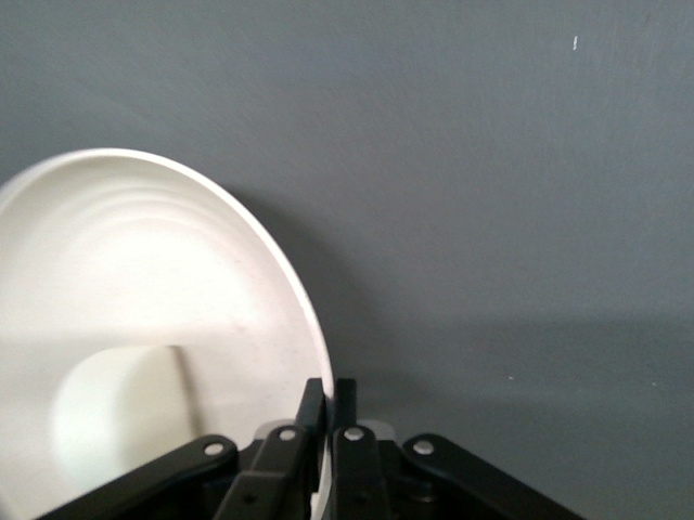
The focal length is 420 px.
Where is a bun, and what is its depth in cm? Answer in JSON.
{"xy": [119, 423], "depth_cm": 19.3}
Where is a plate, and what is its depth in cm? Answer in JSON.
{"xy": [141, 271], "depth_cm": 19.0}
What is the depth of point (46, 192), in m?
0.18
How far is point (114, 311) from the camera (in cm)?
19.3
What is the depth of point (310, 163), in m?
0.20
